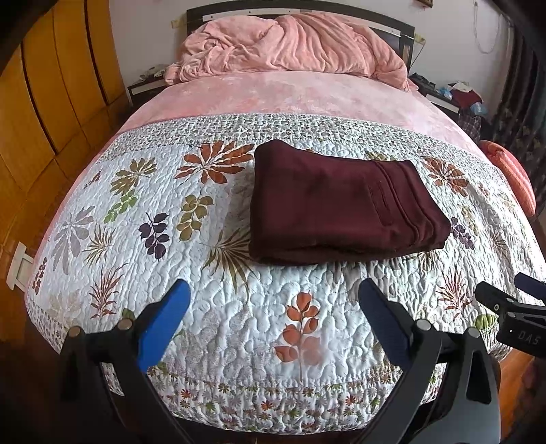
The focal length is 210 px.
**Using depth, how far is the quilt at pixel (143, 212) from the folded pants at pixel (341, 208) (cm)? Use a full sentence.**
The Euclidean distance from the quilt at pixel (143, 212) to the folded pants at pixel (341, 208) measures 34.1 centimetres.

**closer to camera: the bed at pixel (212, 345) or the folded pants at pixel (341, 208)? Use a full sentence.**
In the depth comparison of the bed at pixel (212, 345) and the folded pants at pixel (341, 208), the closer one is the bed.

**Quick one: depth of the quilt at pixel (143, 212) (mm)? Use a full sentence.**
In this image, the depth of the quilt at pixel (143, 212) is roughly 337 millimetres.

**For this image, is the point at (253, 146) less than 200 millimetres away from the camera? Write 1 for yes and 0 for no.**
0

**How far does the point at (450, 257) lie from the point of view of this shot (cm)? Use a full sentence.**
The camera is separated from the point at (450, 257) by 28.4 centimetres.

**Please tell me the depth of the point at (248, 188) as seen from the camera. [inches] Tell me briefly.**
The point at (248, 188) is at a depth of 14.6 inches.

